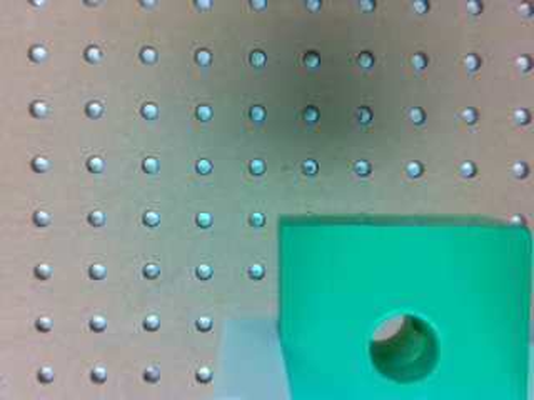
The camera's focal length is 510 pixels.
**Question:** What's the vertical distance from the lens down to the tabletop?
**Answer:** 244 mm.

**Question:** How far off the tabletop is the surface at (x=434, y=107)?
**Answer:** 0 mm.

